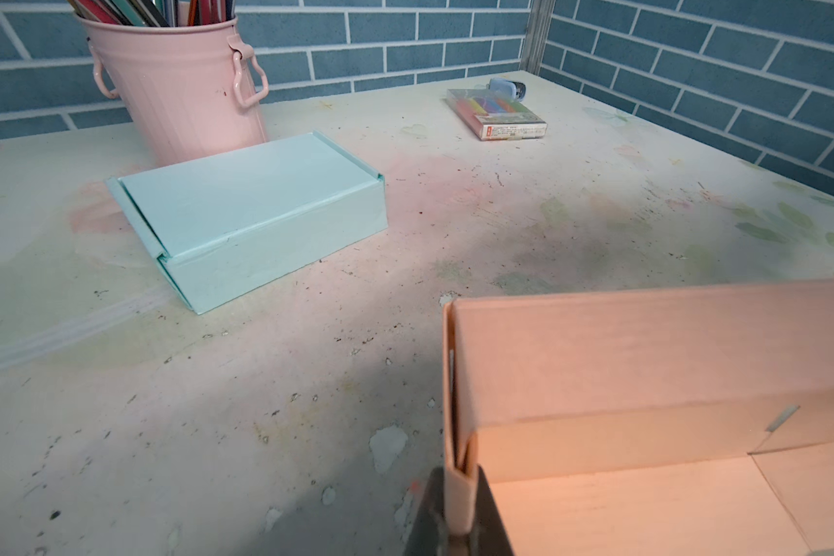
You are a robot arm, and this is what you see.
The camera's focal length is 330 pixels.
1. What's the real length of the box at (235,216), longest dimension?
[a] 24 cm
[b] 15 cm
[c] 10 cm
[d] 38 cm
b
